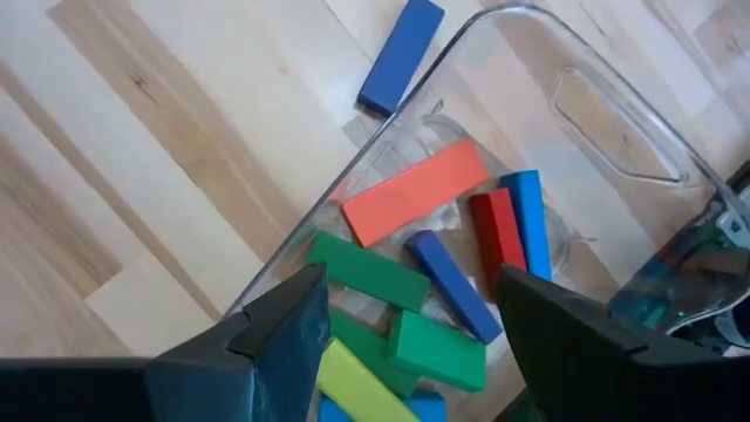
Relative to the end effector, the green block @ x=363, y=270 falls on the left.
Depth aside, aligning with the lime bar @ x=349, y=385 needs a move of 2.8 centimeters left and 10.5 centimeters down.
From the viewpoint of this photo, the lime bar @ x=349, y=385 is 20.8 centimeters away.
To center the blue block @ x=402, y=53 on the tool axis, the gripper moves 0.2 centimeters right and 6.6 centimeters up.
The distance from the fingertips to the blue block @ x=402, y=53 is 17.1 centimeters.
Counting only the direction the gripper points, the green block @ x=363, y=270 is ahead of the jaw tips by 10.0 centimeters.
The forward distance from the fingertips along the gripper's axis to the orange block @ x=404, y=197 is 12.2 centimeters.
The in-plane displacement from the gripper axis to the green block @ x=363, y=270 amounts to 2.1 centimeters left and 5.3 centimeters down.
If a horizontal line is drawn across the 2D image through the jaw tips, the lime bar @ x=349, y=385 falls below it.
